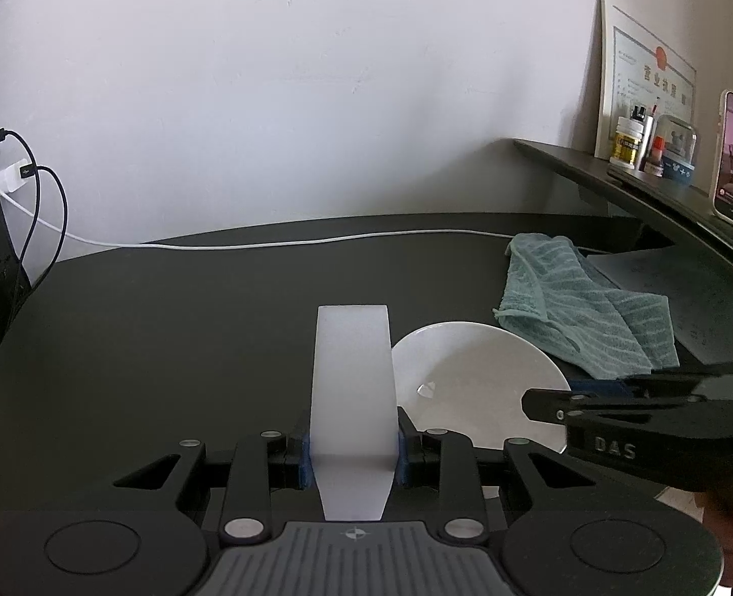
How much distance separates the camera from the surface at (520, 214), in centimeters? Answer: Somewhere near 61.5 cm.
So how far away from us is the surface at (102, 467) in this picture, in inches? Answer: I'd estimate 7.3 in.
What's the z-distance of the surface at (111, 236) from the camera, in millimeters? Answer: Looks like 434 mm.
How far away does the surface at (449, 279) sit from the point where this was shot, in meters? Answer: The depth is 0.406 m.
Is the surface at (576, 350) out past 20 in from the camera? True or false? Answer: false
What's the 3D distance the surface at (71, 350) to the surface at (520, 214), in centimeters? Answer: They're about 67.7 cm apart.
